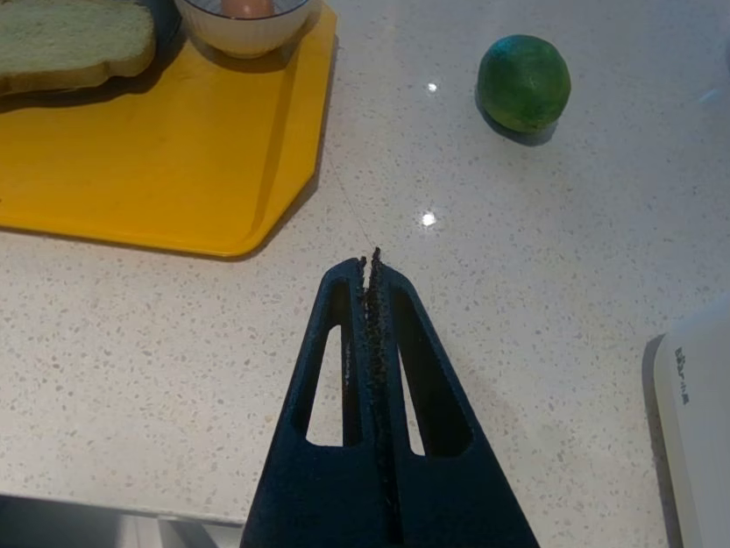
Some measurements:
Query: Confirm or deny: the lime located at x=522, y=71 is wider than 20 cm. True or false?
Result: false
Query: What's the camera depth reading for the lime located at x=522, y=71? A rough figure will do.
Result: 42 cm
